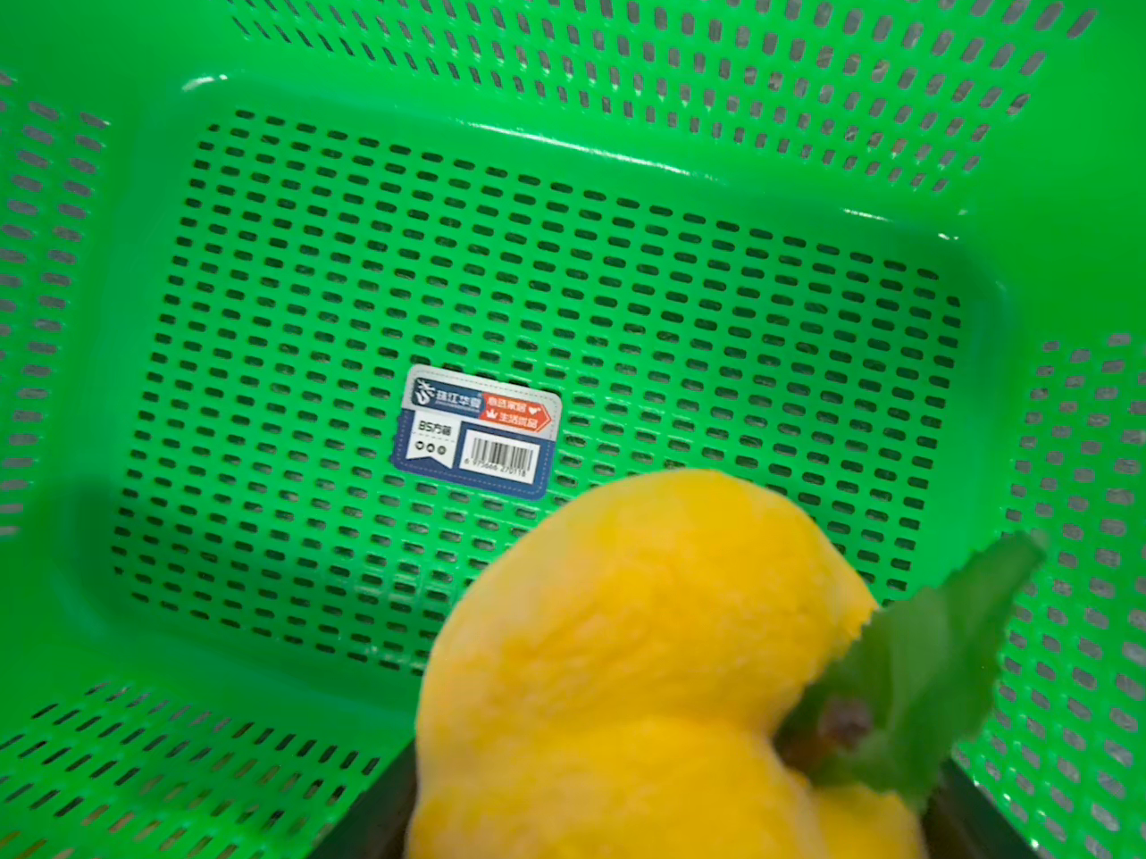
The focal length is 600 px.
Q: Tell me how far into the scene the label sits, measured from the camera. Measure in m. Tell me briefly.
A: Roughly 0.21 metres.
